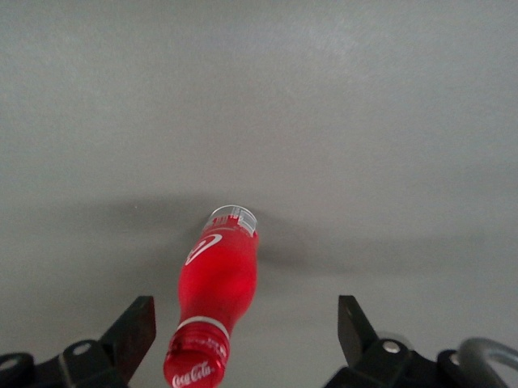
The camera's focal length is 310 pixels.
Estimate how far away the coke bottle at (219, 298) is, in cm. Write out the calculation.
Physical size ≈ 4.1 cm
Edge pixels: (178, 292), (249, 304)
Size in pixels = √((249 − 178)² + (304 − 292)²) = 72 px
Distance from the camera = focal length × physical size ÷ size in pixels = 310 × 4.1 ÷ 72 = 17.7 cm
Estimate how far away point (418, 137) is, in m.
0.294
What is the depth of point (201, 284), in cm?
17.0
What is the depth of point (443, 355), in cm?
9.1
